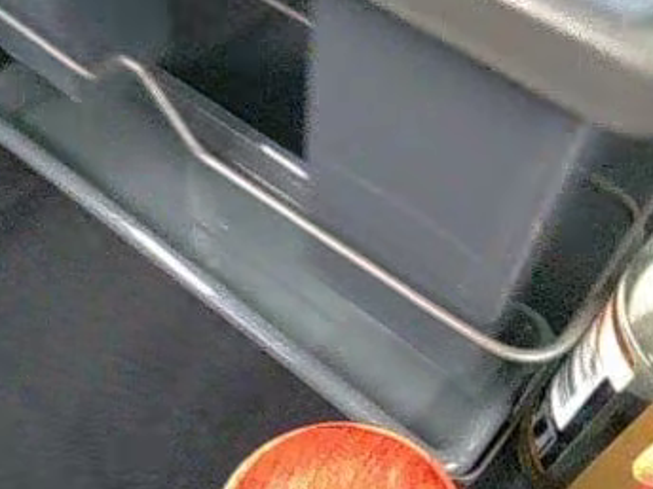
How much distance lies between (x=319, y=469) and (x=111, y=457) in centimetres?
9.1

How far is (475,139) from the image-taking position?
0.468 ft

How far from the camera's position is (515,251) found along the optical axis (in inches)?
6.26

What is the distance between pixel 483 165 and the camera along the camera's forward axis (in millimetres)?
147

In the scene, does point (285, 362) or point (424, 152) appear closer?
point (424, 152)

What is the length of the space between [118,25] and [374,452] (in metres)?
0.159

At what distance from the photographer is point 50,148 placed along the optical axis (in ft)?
0.909

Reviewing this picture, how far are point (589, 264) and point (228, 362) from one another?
0.139m

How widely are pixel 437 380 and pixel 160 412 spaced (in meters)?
0.088

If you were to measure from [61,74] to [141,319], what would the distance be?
0.086 meters

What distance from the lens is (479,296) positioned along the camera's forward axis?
0.176 m

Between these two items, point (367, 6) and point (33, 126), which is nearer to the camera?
point (367, 6)

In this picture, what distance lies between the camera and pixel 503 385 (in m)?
0.229

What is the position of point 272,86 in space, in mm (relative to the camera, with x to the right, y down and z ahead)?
(-23, -66, 311)

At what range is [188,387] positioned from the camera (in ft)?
0.779

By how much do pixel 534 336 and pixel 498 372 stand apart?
17 mm

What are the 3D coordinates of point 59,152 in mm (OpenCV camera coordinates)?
(-100, -35, 277)

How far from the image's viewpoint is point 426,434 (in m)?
0.228

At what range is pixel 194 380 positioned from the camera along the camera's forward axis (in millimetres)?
239

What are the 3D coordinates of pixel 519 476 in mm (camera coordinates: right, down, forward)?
(58, 71, 229)

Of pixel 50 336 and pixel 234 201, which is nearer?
pixel 50 336

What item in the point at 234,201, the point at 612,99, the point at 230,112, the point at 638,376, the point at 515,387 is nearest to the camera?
the point at 612,99

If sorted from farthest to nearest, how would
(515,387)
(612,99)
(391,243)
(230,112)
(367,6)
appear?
(230,112) > (515,387) > (391,243) > (367,6) > (612,99)
